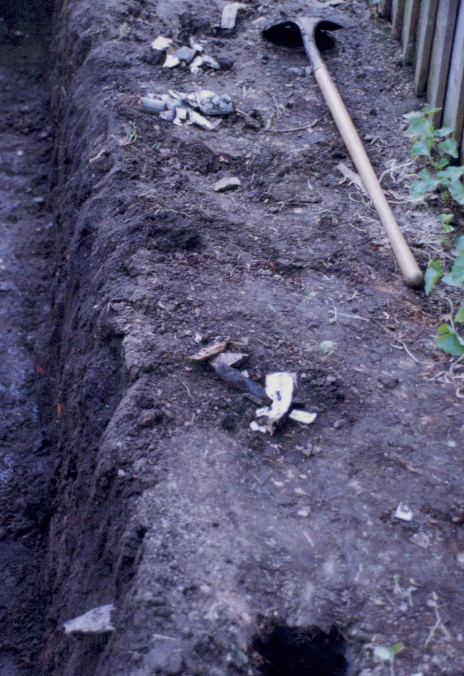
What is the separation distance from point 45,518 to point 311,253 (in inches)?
57.2

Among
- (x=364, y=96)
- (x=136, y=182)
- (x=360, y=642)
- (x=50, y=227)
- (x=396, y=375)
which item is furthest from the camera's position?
(x=50, y=227)

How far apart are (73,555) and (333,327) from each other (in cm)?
105

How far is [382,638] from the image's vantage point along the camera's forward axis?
1308 mm

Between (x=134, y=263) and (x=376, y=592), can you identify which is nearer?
(x=376, y=592)

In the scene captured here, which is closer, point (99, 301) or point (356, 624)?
point (356, 624)

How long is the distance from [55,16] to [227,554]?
3902 millimetres

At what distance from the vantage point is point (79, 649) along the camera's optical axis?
5.19 feet

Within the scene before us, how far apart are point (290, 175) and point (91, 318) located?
98cm

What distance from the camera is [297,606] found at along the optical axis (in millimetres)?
1358

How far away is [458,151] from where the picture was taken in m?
2.29

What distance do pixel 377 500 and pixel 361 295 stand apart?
74 cm

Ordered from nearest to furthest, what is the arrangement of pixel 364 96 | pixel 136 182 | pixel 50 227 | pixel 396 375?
1. pixel 396 375
2. pixel 136 182
3. pixel 364 96
4. pixel 50 227

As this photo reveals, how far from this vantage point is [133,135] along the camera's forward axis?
98.7 inches

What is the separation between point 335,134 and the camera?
2.63 m

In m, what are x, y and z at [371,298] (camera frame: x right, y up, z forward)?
(0.45, 0.13, 2.02)

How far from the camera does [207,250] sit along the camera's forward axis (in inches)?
84.2

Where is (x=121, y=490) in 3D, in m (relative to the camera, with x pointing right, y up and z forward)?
(-0.28, -0.39, 1.61)

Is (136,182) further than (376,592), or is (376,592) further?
(136,182)

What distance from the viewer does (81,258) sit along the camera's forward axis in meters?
2.47

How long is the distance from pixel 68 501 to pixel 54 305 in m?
1.09

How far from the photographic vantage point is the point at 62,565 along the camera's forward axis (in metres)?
2.02

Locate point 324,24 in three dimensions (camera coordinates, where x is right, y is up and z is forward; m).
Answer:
(0.47, 1.59, 3.09)
